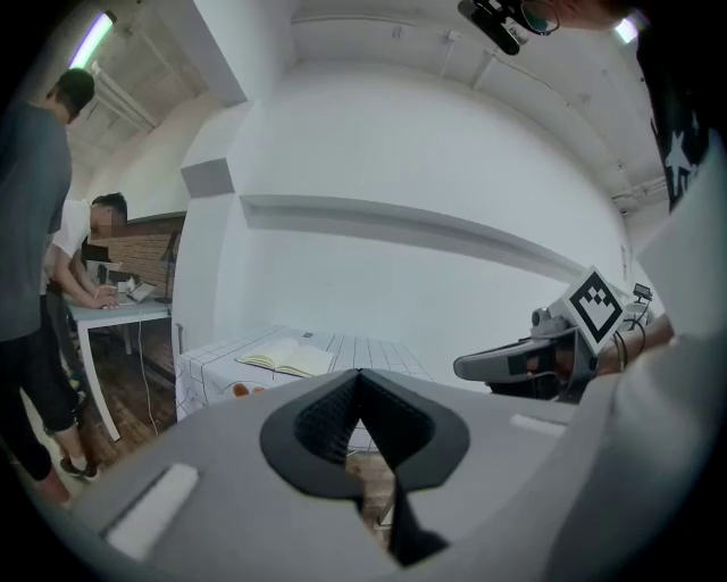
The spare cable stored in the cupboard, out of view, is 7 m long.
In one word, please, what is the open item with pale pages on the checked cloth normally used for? Reading
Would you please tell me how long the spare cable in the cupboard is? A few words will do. 7 m long
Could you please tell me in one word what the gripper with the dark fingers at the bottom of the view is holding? Nothing
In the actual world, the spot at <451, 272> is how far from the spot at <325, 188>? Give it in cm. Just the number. 86.9
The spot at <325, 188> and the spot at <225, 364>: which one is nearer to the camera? spot at <225, 364>
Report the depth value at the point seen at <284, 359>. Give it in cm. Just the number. 53.2
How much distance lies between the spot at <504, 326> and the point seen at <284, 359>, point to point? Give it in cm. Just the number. 135.0
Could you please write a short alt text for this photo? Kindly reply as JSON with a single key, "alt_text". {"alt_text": "Fisheye view from a gripper in a white-walled room, with an open book on a table covered by a checked cloth and people standing nearby."}
